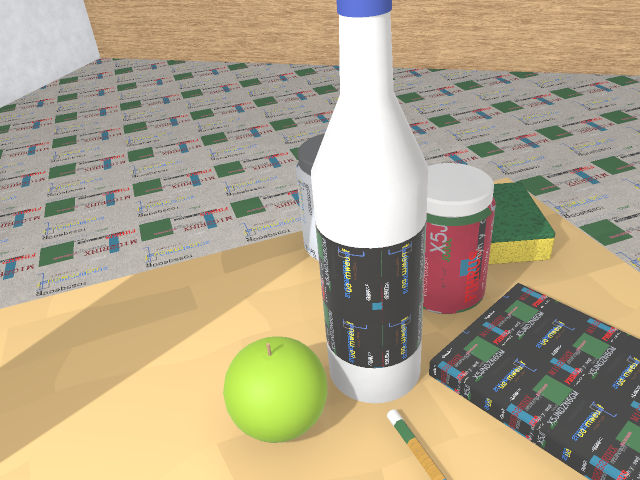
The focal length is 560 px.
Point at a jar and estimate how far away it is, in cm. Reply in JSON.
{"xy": [457, 237], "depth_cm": 45.8}
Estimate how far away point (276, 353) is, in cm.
39.4
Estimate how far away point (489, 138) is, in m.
2.314
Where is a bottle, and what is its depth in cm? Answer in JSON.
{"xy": [370, 218], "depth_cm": 34.0}
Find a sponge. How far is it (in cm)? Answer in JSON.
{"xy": [518, 227], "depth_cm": 56.1}
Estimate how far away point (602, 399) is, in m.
0.405
